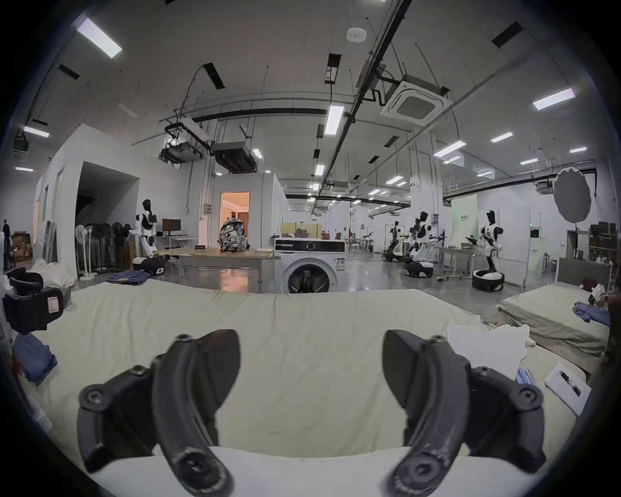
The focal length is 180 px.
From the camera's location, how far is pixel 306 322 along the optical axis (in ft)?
2.070

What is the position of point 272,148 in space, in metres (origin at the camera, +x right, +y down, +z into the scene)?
(-1.730, -4.580, 7.540)

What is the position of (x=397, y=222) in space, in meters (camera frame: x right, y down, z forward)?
(3.226, -0.979, 6.287)

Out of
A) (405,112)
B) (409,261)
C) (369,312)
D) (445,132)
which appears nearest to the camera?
(369,312)

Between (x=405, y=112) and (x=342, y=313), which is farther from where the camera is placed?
(x=405, y=112)

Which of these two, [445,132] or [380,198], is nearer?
[445,132]

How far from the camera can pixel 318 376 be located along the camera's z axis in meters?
0.356

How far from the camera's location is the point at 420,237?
3835mm

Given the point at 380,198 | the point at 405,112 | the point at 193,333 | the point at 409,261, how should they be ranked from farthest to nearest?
the point at 380,198 > the point at 409,261 > the point at 405,112 > the point at 193,333

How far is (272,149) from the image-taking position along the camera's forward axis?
7550mm

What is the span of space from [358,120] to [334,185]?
3055 millimetres

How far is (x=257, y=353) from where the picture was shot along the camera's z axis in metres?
0.429

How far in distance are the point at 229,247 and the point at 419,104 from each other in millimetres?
3620

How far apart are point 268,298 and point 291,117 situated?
674.6 cm

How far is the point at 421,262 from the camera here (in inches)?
148.90

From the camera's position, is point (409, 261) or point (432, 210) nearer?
point (409, 261)

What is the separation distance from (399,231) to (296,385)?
22.736ft

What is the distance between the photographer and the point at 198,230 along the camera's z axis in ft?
17.494

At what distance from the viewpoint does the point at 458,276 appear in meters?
3.478

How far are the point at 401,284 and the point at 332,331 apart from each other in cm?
342.9

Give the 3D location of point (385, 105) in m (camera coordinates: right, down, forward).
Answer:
(1.336, -2.541, 2.446)

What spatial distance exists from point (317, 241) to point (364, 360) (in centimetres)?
112.8

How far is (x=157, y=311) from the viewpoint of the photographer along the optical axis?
1.783 feet
